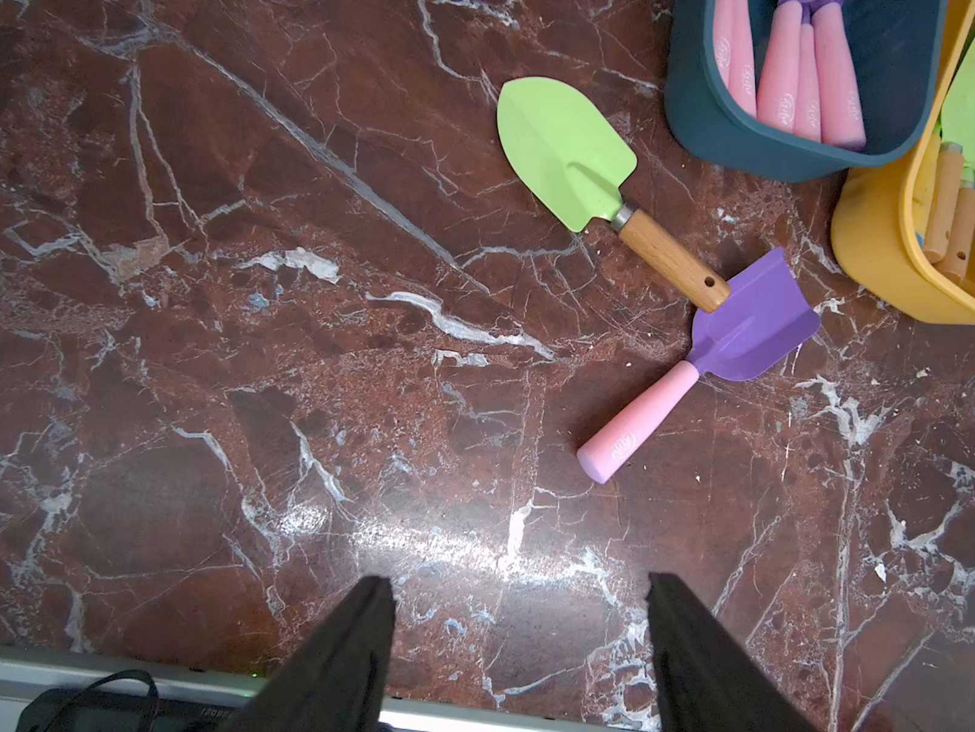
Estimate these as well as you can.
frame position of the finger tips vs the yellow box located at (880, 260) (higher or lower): lower
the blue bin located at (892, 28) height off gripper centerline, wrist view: up 15.4 cm
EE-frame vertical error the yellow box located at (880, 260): up 1.9 cm
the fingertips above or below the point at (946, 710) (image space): above
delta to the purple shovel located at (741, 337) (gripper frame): right 16.5 cm; down 3.1 cm; forward 21.6 cm
